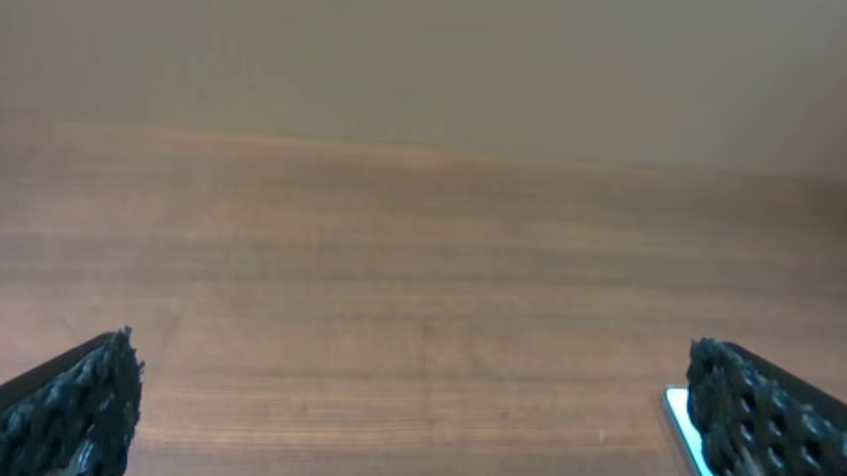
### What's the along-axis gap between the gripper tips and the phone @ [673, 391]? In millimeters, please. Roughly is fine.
Approximately 213 mm.

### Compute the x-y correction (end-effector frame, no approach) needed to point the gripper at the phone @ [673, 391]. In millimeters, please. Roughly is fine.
Right: 165 mm; down: 240 mm.

